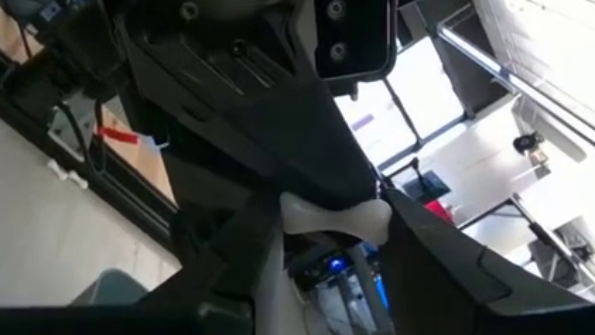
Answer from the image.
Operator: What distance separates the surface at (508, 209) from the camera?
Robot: 4.440 metres
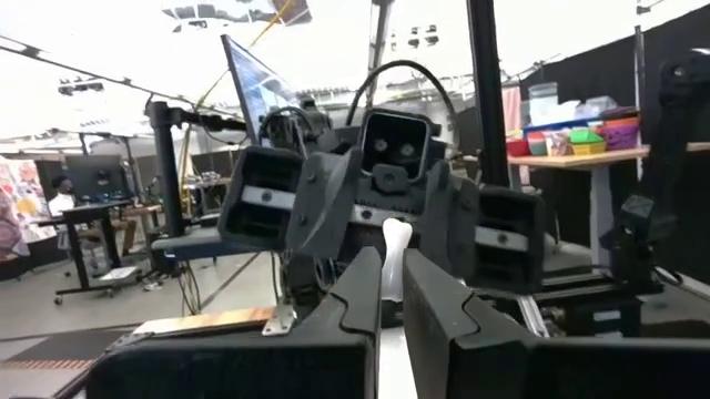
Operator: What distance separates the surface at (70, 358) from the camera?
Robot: 2.444 metres
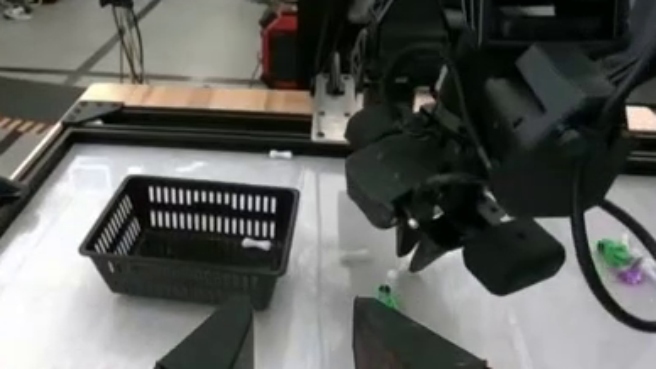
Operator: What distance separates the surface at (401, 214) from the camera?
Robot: 0.358 metres
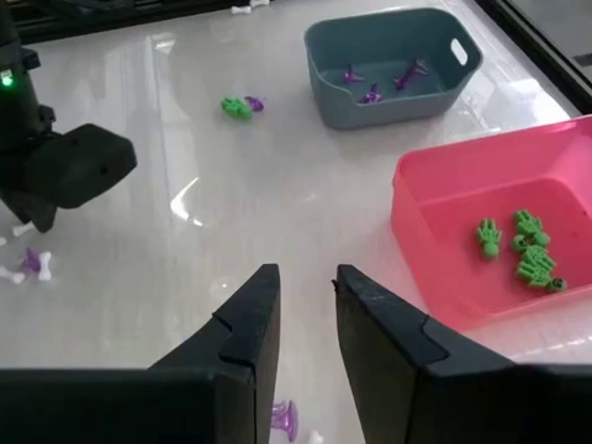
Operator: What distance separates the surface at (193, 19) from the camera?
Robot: 0.503 metres
